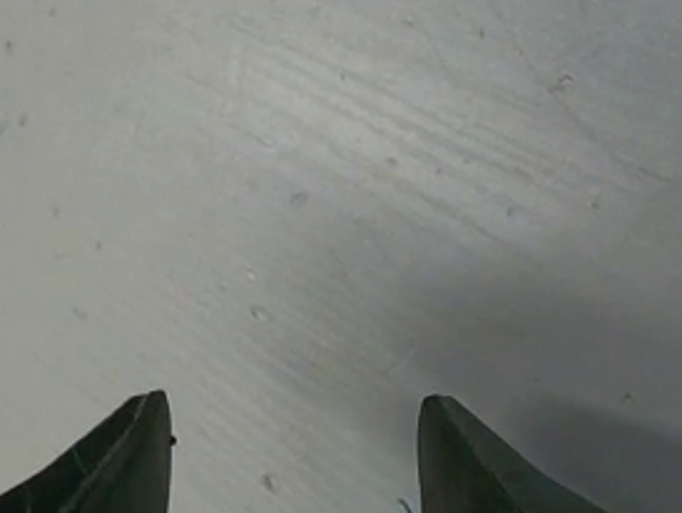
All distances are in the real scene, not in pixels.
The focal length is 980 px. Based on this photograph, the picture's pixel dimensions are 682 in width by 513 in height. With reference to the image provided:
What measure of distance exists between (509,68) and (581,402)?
5.5 centimetres

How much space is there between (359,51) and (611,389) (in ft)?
0.227

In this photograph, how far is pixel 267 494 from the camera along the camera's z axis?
0.652 feet

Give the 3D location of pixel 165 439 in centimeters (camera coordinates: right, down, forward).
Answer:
(-2.6, 2.7, 14.2)

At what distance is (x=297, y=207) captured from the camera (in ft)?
0.592

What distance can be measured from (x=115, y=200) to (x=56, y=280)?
2.8 centimetres

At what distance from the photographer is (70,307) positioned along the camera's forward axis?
21.7 centimetres

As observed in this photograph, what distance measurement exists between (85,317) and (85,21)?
64 millimetres

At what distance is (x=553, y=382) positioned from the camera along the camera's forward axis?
0.162 m

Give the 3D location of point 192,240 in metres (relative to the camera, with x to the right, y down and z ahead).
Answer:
(-0.030, -0.003, 0.195)

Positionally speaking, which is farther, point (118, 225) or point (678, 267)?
point (118, 225)

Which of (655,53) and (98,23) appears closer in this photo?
(655,53)

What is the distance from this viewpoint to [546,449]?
165mm

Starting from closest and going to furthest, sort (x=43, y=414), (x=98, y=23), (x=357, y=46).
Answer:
(x=357, y=46), (x=98, y=23), (x=43, y=414)

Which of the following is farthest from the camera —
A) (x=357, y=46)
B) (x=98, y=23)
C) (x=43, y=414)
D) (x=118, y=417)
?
(x=43, y=414)

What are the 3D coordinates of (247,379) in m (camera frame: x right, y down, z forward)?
(-0.019, 0.025, 0.195)

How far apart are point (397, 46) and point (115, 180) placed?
7.0cm

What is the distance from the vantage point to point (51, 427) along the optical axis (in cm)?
22.9

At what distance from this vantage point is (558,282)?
0.158m

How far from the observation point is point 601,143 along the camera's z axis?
0.150 metres

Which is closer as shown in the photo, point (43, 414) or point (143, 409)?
point (143, 409)

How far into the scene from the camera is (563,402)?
162mm
